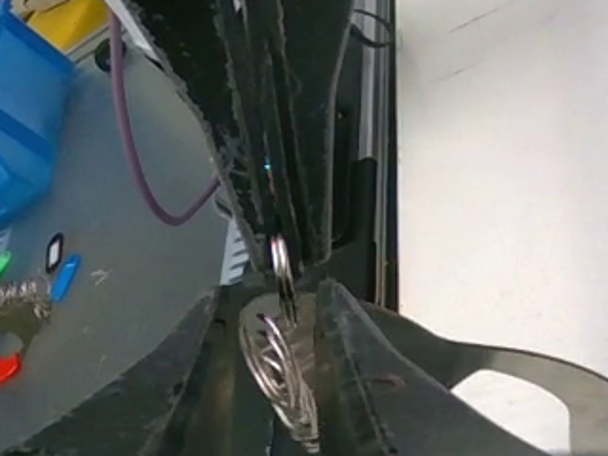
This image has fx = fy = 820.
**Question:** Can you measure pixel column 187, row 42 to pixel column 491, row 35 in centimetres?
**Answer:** ~46.2 cm

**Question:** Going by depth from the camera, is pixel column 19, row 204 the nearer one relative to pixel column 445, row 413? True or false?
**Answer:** False

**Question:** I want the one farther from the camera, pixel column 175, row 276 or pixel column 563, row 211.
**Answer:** Pixel column 175, row 276

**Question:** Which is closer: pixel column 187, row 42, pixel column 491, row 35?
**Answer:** Pixel column 187, row 42

